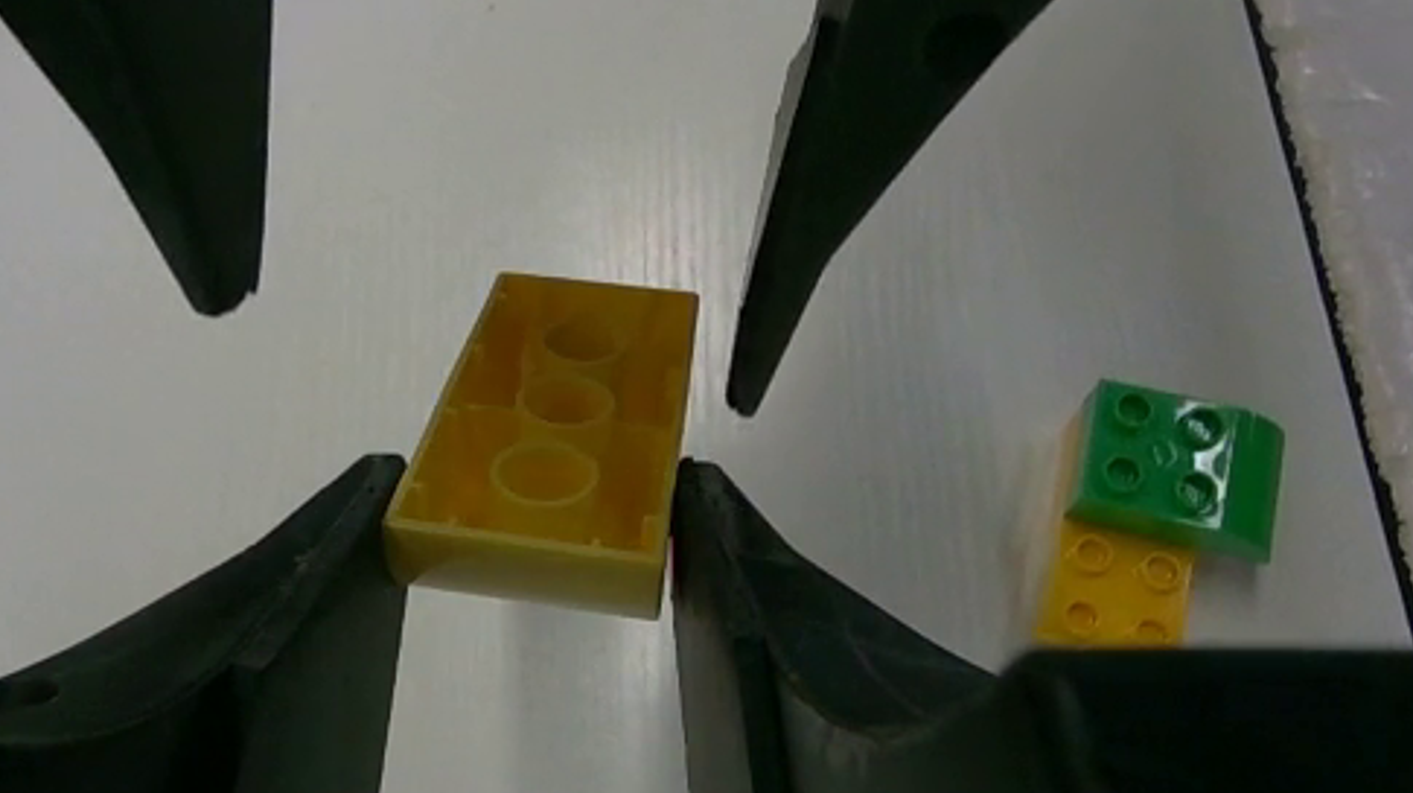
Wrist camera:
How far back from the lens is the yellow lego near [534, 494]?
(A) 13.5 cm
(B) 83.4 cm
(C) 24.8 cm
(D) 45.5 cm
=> A
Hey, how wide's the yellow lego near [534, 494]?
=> 3.1 cm.
